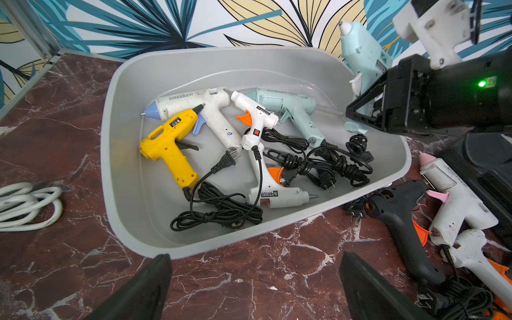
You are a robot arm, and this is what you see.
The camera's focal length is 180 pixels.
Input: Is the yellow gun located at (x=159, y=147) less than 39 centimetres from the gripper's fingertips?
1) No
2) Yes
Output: 2)
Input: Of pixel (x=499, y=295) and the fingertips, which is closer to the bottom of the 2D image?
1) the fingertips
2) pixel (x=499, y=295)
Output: 2)
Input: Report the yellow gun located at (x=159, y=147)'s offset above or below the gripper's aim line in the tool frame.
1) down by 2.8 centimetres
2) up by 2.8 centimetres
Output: 1)
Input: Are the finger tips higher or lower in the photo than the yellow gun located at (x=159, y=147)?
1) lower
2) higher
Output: 1)
